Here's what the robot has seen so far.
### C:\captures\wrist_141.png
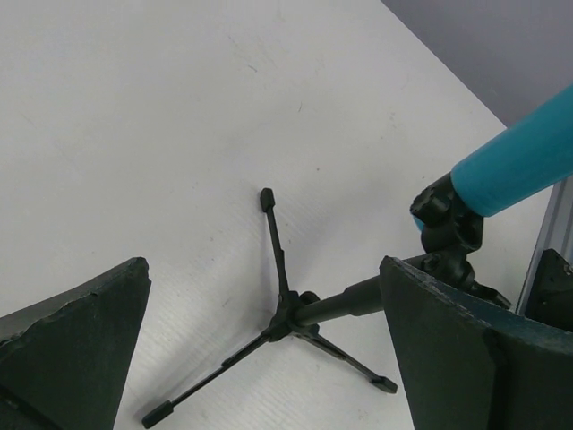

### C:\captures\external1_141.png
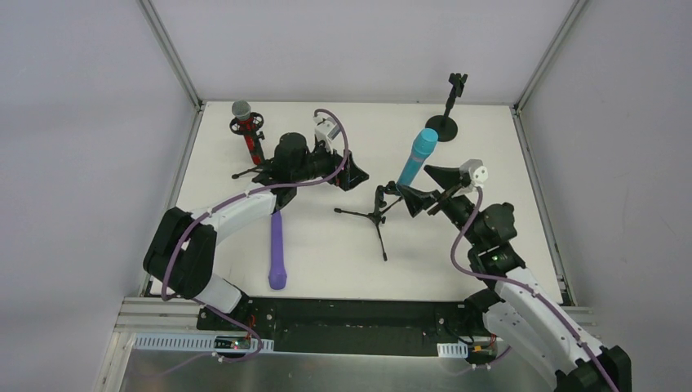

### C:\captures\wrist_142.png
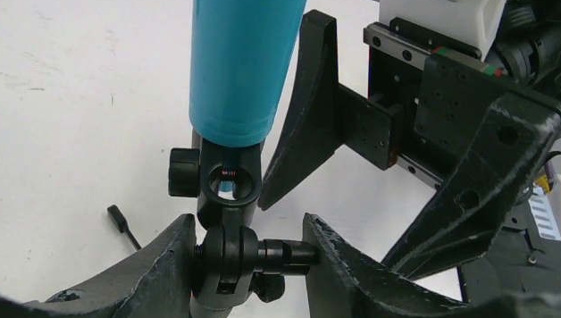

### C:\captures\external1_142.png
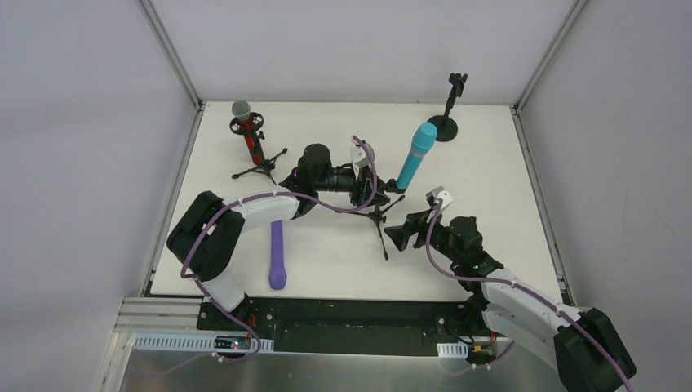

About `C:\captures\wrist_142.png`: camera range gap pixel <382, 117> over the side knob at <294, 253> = 107mm
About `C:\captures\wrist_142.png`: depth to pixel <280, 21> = 105mm
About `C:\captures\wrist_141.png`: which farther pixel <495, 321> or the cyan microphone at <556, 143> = The cyan microphone at <556, 143>
